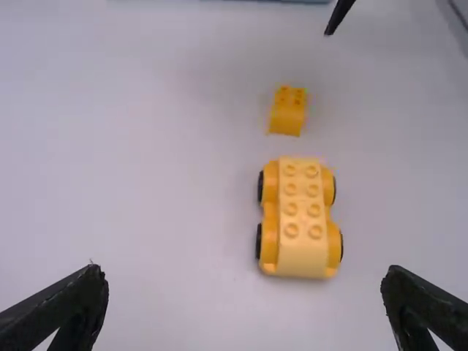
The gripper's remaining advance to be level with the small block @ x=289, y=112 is 20.7 centimeters.
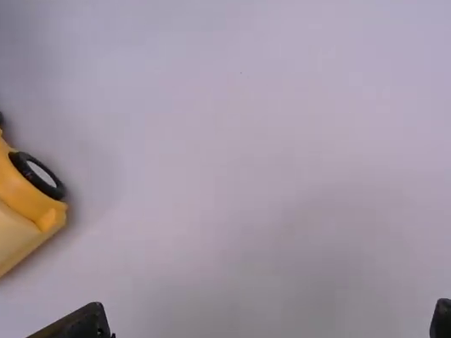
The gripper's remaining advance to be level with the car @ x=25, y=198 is 4.9 centimeters.
